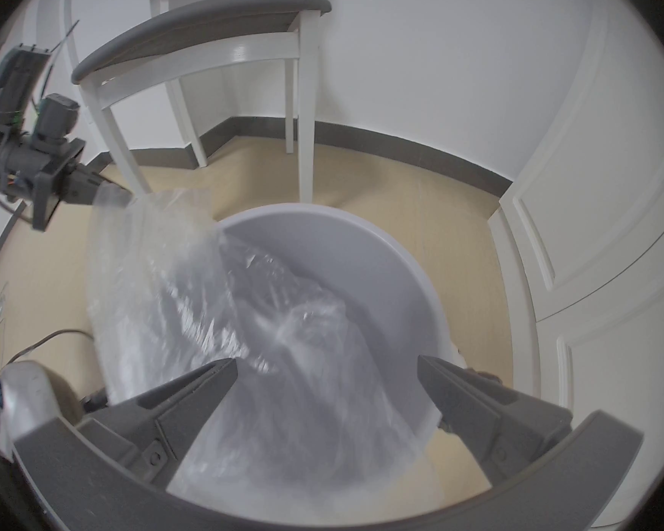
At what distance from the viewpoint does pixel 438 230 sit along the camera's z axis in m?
0.518

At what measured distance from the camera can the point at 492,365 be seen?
333 mm

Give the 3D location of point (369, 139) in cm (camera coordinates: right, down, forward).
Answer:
(14.5, -46.8, 64.9)

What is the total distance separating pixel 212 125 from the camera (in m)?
0.571

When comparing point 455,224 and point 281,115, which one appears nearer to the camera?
point 455,224

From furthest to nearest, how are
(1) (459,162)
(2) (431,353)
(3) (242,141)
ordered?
(3) (242,141)
(1) (459,162)
(2) (431,353)

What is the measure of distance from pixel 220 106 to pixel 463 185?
101.3cm

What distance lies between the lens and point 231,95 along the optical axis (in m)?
0.562

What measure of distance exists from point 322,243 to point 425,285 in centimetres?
10.7

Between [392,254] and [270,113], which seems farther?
[270,113]

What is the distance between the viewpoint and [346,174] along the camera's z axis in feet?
2.003

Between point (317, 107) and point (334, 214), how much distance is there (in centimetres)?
67.0

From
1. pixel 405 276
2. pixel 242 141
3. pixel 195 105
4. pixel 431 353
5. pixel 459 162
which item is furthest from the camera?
pixel 242 141

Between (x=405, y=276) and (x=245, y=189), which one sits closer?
(x=405, y=276)

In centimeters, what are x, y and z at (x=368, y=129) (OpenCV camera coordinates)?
(13.7, -49.5, 62.2)

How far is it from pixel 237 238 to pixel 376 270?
13.6cm

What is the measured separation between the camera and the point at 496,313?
398mm

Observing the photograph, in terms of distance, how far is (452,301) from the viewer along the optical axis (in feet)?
1.334

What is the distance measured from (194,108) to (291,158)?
39.1 cm

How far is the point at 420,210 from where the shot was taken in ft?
1.814

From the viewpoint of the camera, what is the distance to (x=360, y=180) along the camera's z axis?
1.973ft

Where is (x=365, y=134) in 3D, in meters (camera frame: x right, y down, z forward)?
(0.127, -0.483, 0.636)

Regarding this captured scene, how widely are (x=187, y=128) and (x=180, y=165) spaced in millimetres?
181
